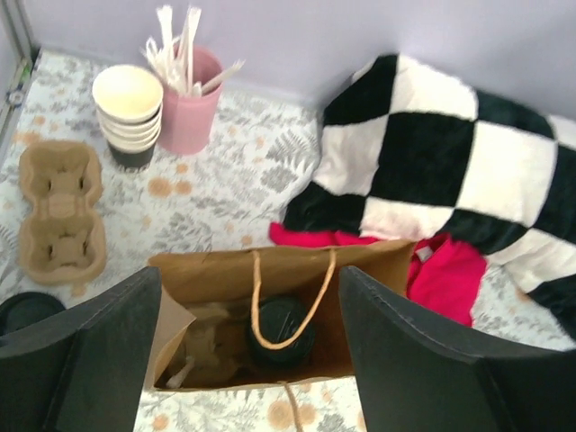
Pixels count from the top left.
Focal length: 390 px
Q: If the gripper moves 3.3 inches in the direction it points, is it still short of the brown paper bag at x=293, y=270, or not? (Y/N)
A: Y
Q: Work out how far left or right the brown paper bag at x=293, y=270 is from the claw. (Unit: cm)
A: From here, 4.1 centimetres to the right.
